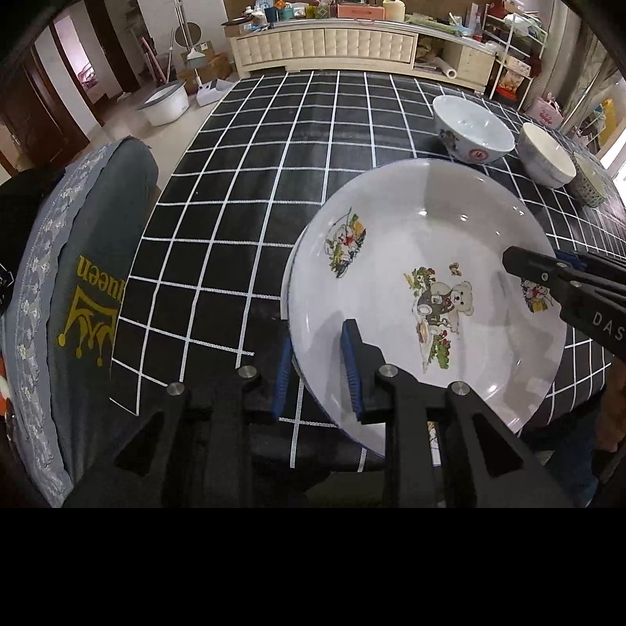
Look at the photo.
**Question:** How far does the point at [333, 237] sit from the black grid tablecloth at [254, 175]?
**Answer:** Best guess: 16.2 cm.

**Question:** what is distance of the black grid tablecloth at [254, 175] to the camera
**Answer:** Close to 24.4 cm.

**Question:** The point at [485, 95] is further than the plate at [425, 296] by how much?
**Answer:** Something like 96.8 cm.

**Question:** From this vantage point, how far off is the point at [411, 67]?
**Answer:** Roughly 107.5 cm from the viewpoint.

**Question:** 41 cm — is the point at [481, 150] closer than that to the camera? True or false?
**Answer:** true

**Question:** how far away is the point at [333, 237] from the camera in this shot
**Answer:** Maybe 12.7 cm.

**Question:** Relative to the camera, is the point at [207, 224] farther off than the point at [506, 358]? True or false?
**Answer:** true

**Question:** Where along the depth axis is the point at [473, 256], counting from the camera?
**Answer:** About 14.1 cm from the camera.

